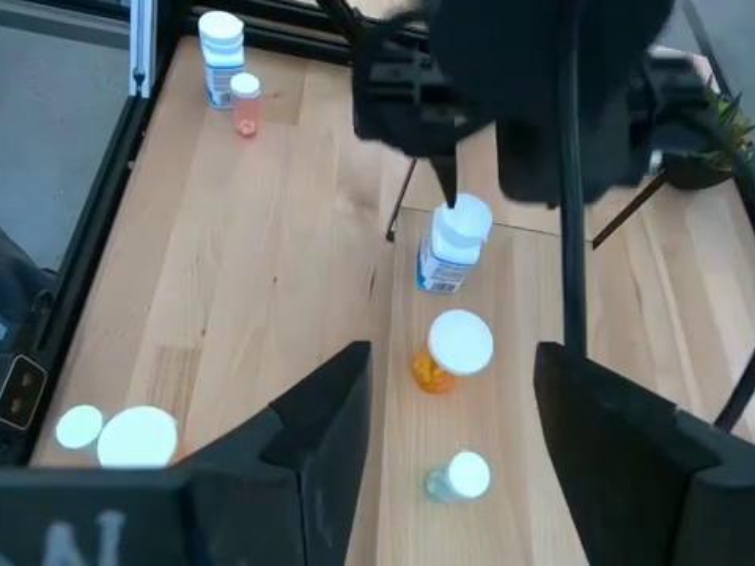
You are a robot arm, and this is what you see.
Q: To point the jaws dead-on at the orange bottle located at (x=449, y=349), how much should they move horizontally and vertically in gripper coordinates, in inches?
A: It's 0.8 in to the right and 4.2 in down.
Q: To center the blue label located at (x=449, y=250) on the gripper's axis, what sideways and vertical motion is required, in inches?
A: The in-plane displacement from the gripper axis to the blue label located at (x=449, y=250) amounts to 1.0 in to the right and 2.3 in down.
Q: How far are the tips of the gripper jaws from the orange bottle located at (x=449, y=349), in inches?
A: I'd put it at 9.2 in.
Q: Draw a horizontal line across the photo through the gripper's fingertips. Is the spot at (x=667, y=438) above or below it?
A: The spot at (x=667, y=438) appears below the gripper's fingertips in the photo.
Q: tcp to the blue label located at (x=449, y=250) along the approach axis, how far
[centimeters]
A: Estimated 27.1 cm.
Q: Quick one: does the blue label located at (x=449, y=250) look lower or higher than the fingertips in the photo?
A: The blue label located at (x=449, y=250) is higher in the photo.
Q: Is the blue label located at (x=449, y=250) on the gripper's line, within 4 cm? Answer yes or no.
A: no
